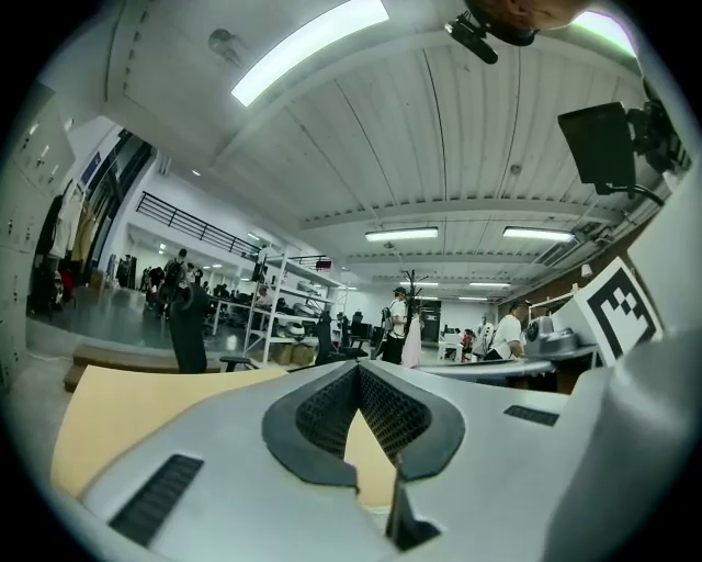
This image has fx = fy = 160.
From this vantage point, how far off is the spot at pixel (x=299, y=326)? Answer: 8.9 feet
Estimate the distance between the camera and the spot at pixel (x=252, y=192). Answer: 7.0 feet
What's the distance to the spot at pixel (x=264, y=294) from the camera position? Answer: 11.7 feet
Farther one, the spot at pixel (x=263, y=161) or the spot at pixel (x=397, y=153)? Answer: The spot at pixel (x=263, y=161)
